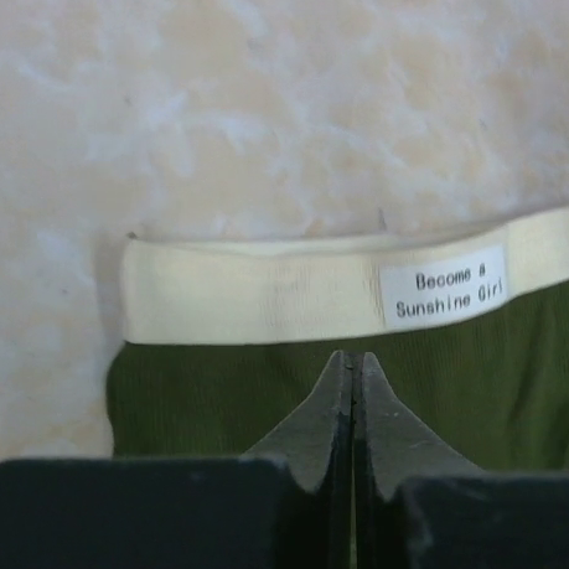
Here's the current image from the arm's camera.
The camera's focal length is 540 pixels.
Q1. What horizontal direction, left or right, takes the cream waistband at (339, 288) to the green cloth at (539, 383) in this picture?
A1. Right

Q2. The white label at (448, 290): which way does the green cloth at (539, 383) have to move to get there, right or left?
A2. Left

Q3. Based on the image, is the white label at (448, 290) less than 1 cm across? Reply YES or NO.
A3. NO

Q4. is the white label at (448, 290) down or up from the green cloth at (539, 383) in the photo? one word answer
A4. Up

